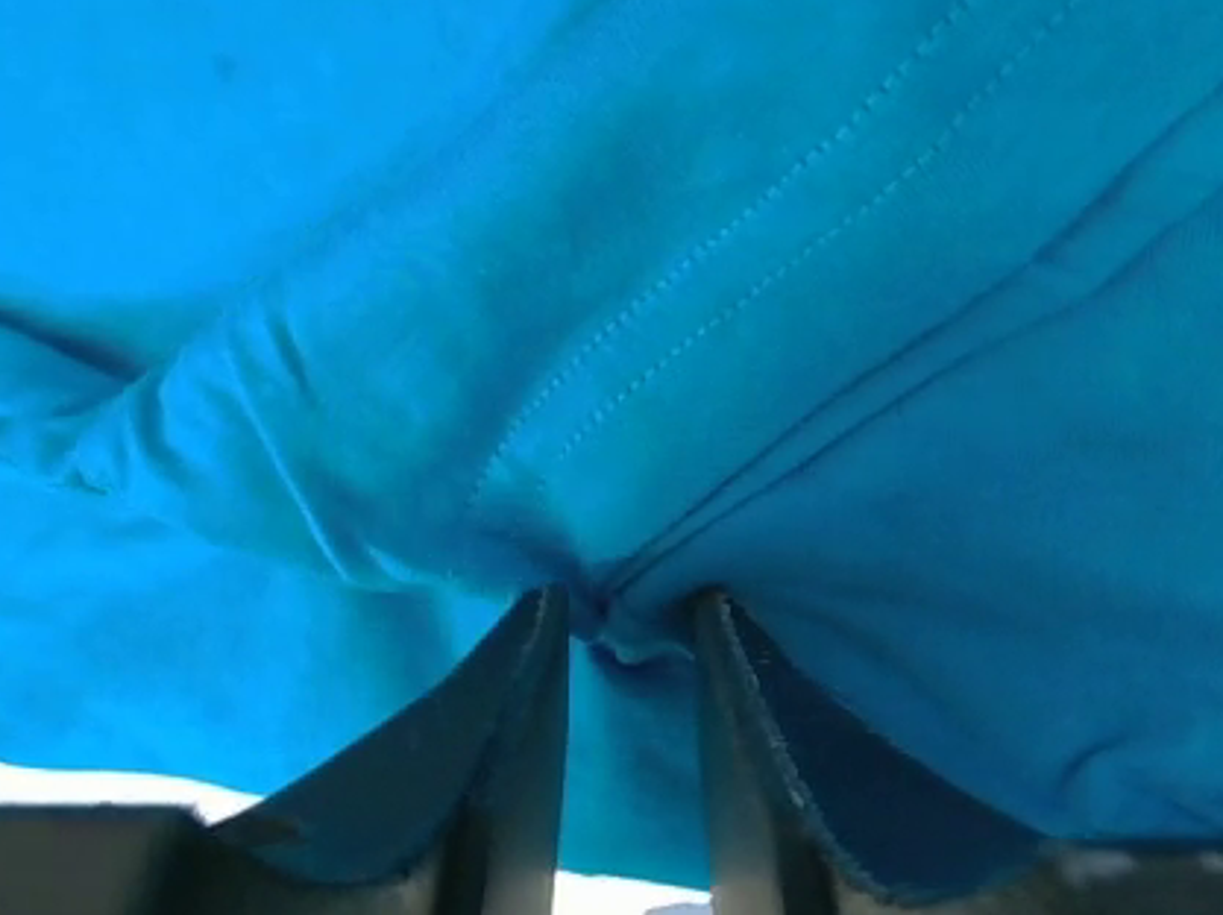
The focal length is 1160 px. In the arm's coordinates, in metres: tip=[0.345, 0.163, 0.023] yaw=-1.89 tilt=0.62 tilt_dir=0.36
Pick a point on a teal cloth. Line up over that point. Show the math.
Teal cloth: at (558, 54)
Going straight down, the gripper lands at: (641, 606)
Error right in the picture ≈ -0.010 m
Error up in the picture ≈ 0.068 m
Picture right, in the arm's axes = (cos(yaw), sin(yaw)) = (cos(-1.89), sin(-1.89)) = (-0.314, -0.949)
Picture up, in the arm's axes = (-sin(yaw), cos(yaw)) = (0.949, -0.314)
Move = error right × picture right + error up × picture up = -0.010 × (-0.314, -0.949) + 0.068 × (0.949, -0.314) = (0.068, -0.012) m
New position = tip + move = (0.345, 0.163) + (0.068, -0.012) = (0.413, 0.151) m
Distance to move = √(0.068² + (-0.012)²) = 0.069 m
Lined up before the move (within 0.02 m)? 0.069 ≥ 0.02, so no
